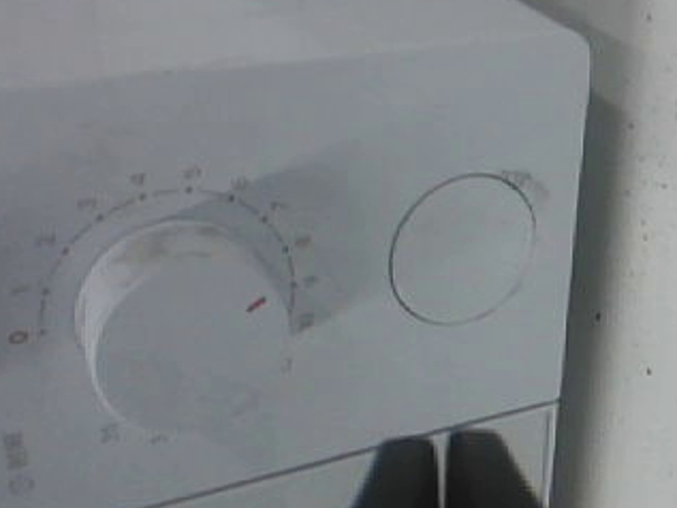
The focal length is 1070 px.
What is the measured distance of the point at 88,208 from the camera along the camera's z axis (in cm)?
19.5

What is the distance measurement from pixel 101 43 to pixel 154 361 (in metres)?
0.060

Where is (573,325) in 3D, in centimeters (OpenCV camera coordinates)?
(6.0, 1.8, 26.9)

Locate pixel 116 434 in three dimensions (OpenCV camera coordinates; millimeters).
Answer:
(-44, 36, 217)

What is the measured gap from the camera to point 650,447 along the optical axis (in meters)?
0.240

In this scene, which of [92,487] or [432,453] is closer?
[432,453]

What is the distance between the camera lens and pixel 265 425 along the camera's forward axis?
0.228 m

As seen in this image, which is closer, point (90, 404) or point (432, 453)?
point (432, 453)

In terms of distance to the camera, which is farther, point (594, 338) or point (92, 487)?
point (594, 338)

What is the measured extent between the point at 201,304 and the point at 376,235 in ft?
0.141

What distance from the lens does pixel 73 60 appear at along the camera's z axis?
19.4cm

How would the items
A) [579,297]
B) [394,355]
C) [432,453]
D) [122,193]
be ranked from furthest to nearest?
1. [579,297]
2. [394,355]
3. [122,193]
4. [432,453]

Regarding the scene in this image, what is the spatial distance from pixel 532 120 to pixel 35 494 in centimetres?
12.5

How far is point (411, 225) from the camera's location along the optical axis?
220 mm

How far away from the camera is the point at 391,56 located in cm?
20.5

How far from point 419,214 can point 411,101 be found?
2.4cm

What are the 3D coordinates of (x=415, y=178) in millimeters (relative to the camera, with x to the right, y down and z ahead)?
(16, -15, 216)

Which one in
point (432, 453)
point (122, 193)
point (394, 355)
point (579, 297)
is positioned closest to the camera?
point (432, 453)

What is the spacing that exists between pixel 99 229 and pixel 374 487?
0.109 meters

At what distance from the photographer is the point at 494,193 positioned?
0.734 ft

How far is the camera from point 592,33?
0.246 m

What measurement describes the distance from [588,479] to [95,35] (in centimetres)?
15.9

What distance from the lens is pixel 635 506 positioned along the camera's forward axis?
0.248 meters
